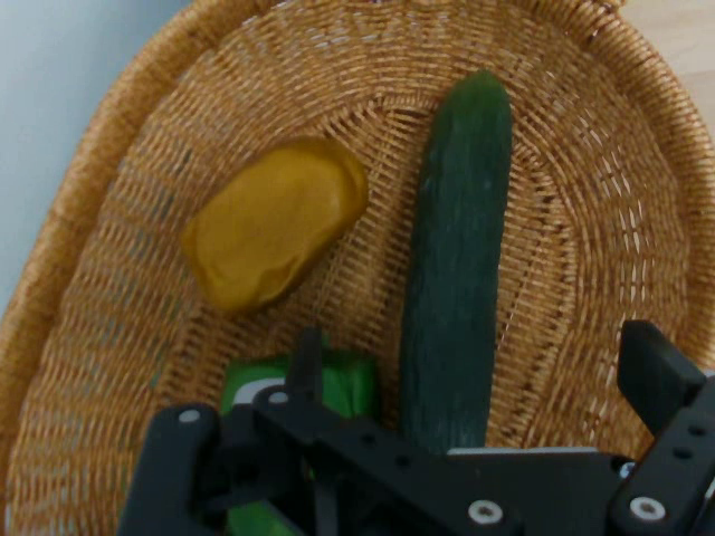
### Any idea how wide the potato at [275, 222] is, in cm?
5.1 cm

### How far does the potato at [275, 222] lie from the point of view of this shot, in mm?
289 mm

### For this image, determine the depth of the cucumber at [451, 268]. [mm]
279 mm

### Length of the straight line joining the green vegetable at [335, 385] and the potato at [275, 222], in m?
0.075 m

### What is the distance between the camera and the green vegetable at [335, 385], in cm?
26.7 cm

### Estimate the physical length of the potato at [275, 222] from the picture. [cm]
9.1 cm

